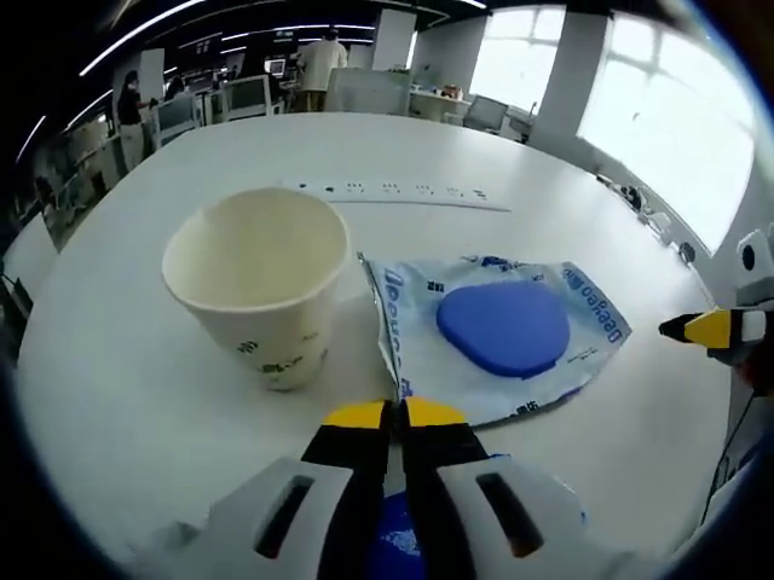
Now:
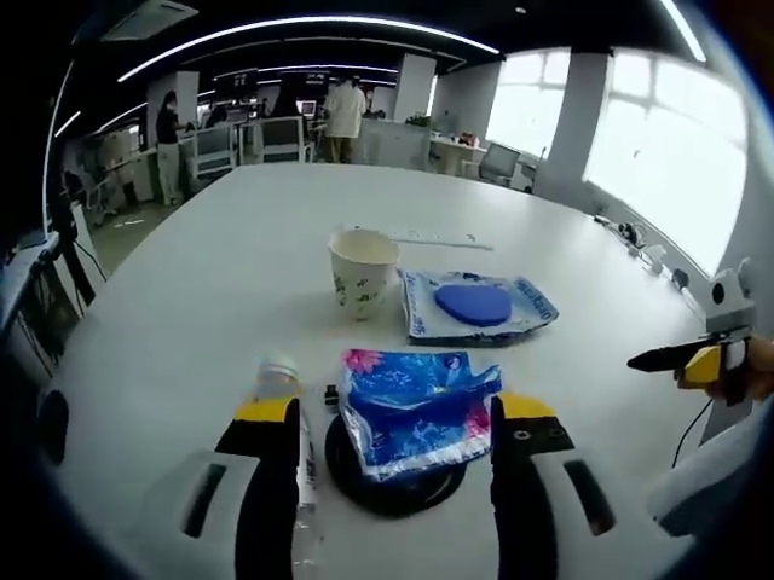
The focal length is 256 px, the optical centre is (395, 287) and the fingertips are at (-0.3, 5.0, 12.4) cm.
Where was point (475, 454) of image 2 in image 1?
out of view
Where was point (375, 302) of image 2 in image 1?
[304, 365]
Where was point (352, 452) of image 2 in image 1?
out of view
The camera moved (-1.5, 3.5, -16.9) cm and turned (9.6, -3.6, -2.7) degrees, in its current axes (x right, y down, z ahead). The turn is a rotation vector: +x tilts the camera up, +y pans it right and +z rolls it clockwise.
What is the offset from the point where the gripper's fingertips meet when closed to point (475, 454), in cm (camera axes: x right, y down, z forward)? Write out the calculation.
In image 1: out of view, so can't triangulate
Depth ≈ 16.4 cm
Right of the camera ≈ 6.4 cm
Down from the camera ≈ 13.3 cm
From the fingertips = (right, down, depth) − fingertips = (6.4, 13.3, 16.4) − (-0.3, 5.0, 12.4) = (6.7, 8.3, 4.0) cm
Would closing now pinch that exact spot? no
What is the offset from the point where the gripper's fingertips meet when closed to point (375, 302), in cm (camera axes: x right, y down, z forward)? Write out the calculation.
In image 1: (304, 365)
Lens distortion: small
Without the rotation = (304, 365) rotated by (-9.6, 3.6, 2.7) degrees = (312, 408)
Shift in y = 408 − 302 = 106 px
Pixels from centre = 408 − 287 = 121 px
Depth = (focal length × move down − pixels from centre × move ahead) / shift = (256 × 3.5 − 121 × (-16.9)) / 106 = (896 − (-2044.9)) / 106 = 2940.9 / 106 = 27.7 cm
Right of the camera = (x − centre x) × depth / focal length = (375 − 395) × 27.7 / 256 = -2.2 cm
Down from the camera = (y − centre y) × depth / focal length = (302 − 287) × 27.7 / 256 = 1.6 cm
From the fingertips = (right, down, depth) − fingertips = (-2.2, 1.6, 27.7) − (-0.3, 5.0, 12.4) = (-1.9, -3.4, 15.3) cm
Would closing now pinch that exact spot? no
